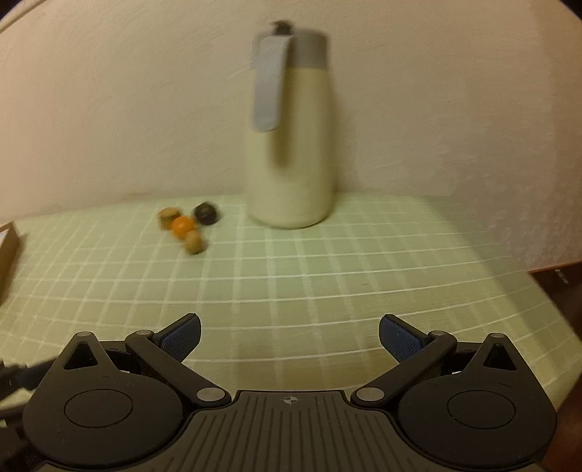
Let me know the depth of pixel (426, 69). Use cm. Round it.
=> 36 centimetres
distance from camera to pixel (465, 352) (cm)? Round it.
=> 8 centimetres
How far away from the viewer does pixel (255, 261) sit (cm)? Round it.
=> 32 centimetres
From the camera's point of view, is pixel (275, 326) more than 10 centimetres away?
=> Yep
Quick one: depth of pixel (432, 337) (cm)? Round it.
=> 9 centimetres
Let me check the distance from pixel (275, 326) to pixel (465, 352). Use cm. Round it.
=> 19 centimetres
Depth estimate for pixel (226, 241), please. Use cm. Round it.
=> 35 centimetres
How far apart are pixel (432, 337) and pixel (248, 169) in real space, point to point (cm)? Round it.
=> 31 centimetres
